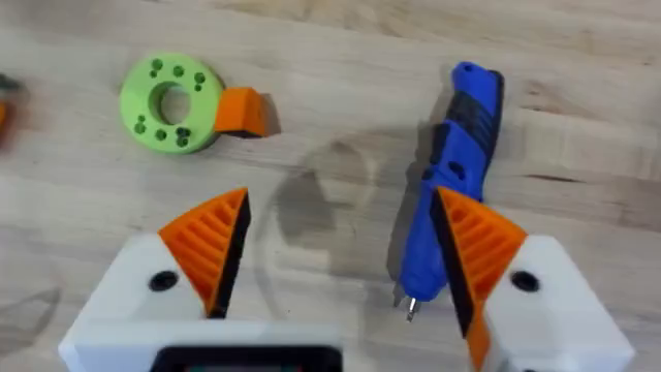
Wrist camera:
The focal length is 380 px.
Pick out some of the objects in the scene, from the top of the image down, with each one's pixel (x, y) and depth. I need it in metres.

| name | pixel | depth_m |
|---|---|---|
| green plastic ring | [143, 89] | 0.323 |
| orange plastic block | [241, 111] | 0.281 |
| blue electric screwdriver | [464, 144] | 0.306 |

